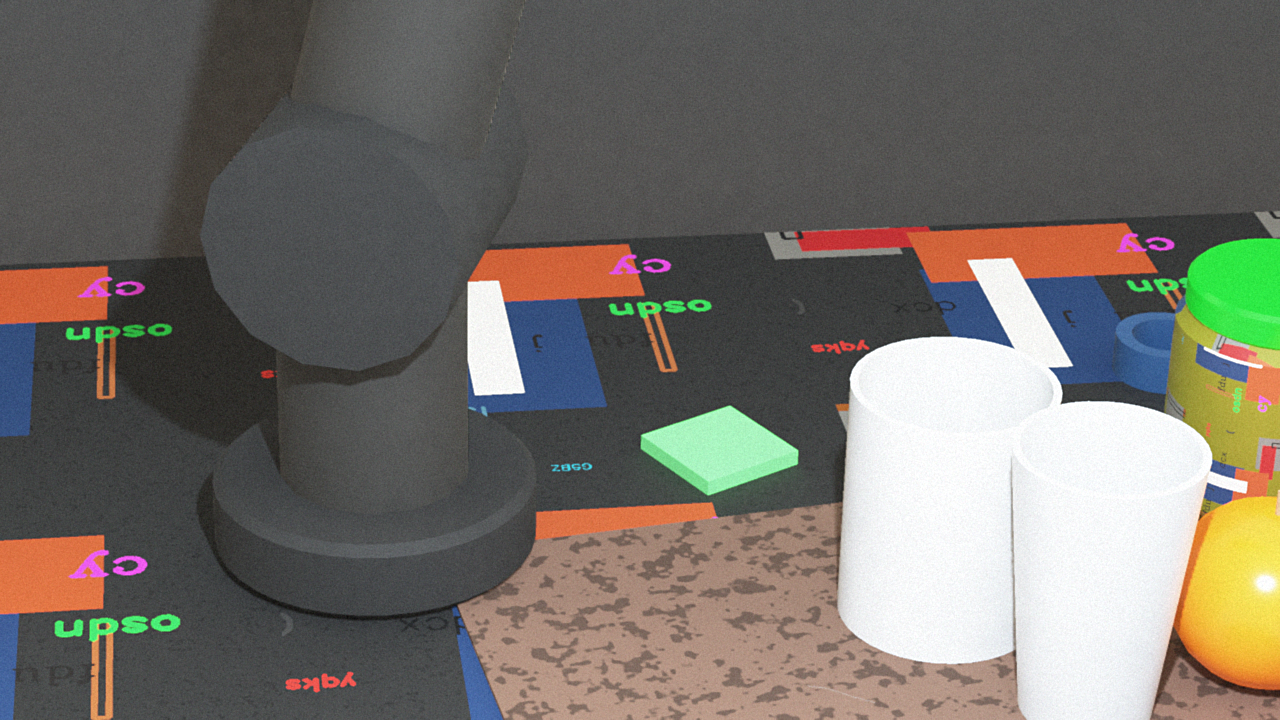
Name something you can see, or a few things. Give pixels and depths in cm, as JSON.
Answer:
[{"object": "mug", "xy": [935, 496], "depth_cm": 121.4}]

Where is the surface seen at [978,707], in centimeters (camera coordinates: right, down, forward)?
(13.2, 13.6, 122.1)

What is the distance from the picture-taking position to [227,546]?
1287mm

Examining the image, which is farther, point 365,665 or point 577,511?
point 577,511

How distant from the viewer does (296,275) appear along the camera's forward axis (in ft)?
3.97

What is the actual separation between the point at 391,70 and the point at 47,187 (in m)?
0.55

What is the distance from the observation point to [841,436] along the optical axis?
4.646 ft

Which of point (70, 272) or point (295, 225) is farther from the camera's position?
point (70, 272)

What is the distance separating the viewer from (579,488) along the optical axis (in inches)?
53.91

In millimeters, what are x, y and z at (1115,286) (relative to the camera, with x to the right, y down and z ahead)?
(237, -37, 1559)

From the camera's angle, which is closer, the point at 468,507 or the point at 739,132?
the point at 468,507

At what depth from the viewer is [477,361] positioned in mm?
1473

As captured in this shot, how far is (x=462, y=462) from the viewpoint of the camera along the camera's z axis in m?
1.29

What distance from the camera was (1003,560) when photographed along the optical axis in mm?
1232

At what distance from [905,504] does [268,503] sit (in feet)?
0.86

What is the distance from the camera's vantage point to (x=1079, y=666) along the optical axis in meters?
1.18

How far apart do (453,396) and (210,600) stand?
131 mm

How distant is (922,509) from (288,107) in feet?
0.96
